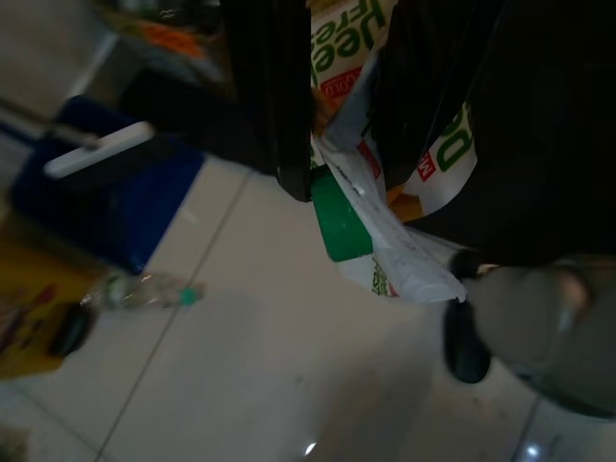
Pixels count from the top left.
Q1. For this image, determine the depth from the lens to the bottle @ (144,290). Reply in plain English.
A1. The distance from the camera to the bottle @ (144,290) is 66.4 centimeters.

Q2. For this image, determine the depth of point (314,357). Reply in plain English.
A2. The distance from the camera to point (314,357) is 60.8 centimeters.

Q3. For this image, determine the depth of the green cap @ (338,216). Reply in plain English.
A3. The distance from the camera to the green cap @ (338,216) is 9.4 centimeters.

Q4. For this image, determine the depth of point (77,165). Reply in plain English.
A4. The distance from the camera to point (77,165) is 67.2 centimeters.

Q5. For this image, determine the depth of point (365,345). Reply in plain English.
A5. The distance from the camera to point (365,345) is 59.7 centimeters.

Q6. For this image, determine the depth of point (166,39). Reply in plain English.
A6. The distance from the camera to point (166,39) is 62.8 centimeters.

